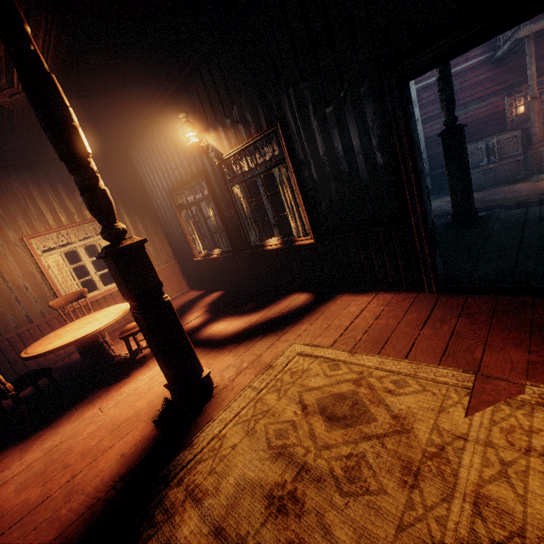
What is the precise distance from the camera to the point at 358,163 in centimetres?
314

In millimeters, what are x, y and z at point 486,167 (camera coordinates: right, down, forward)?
(8513, -4164, 10789)

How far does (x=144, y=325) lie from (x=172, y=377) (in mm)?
571

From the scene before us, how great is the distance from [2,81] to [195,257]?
13.2 feet

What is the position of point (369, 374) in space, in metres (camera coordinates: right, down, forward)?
(0.80, 0.84, 2.24)

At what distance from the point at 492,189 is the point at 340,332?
11537 mm

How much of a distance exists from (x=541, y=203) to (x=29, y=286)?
12.5 metres

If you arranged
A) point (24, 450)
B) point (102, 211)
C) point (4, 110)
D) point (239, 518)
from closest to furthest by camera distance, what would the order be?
1. point (239, 518)
2. point (102, 211)
3. point (24, 450)
4. point (4, 110)

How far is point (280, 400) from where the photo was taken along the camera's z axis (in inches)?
90.4

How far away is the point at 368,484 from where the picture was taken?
4.83 feet

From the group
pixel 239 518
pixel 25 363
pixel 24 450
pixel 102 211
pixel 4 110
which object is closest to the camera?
pixel 239 518

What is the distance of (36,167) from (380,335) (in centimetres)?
696

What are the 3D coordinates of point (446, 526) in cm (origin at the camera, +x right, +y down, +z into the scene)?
(78, 113, 121)

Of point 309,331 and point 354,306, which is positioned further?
point 354,306

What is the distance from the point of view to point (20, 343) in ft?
16.9

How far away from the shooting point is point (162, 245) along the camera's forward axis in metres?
7.11

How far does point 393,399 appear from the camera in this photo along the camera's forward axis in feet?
6.33

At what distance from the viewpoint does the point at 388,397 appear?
1.96 m

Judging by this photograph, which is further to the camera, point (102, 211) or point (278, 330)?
point (278, 330)

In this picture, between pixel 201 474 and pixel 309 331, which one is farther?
pixel 309 331

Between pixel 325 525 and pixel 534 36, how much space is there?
1536 cm

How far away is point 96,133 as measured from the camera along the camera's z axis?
556cm

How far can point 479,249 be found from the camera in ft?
12.3
